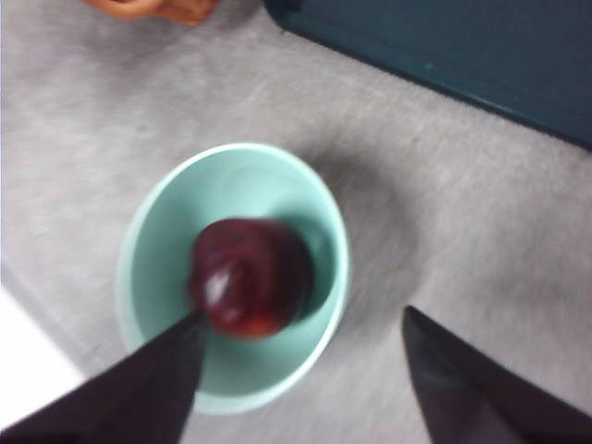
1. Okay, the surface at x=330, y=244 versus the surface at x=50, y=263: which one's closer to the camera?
The surface at x=330, y=244.
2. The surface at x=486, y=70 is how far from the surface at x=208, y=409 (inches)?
8.3 in.
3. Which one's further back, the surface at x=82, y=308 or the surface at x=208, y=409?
The surface at x=82, y=308.
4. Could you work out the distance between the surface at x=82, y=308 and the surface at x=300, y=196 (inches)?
7.4 in.
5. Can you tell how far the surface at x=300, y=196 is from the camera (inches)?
8.5 in.
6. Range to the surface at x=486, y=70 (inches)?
8.5 in.
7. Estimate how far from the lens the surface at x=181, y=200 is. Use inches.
8.4 in.
